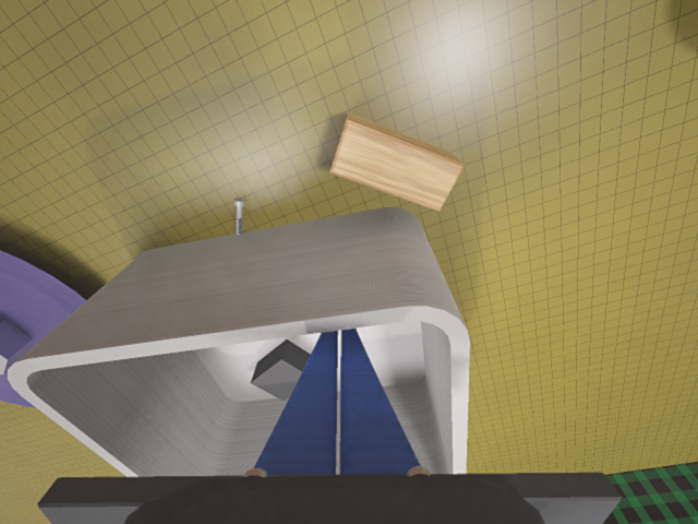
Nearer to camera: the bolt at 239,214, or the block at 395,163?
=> the block
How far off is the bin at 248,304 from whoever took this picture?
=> About 12.1 cm from the camera.
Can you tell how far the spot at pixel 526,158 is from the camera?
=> Roughly 16.0 cm.
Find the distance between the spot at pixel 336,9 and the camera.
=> The spot at pixel 336,9 sits about 12.7 cm away.
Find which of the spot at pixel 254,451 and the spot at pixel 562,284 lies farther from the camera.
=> The spot at pixel 254,451 is the farther one.
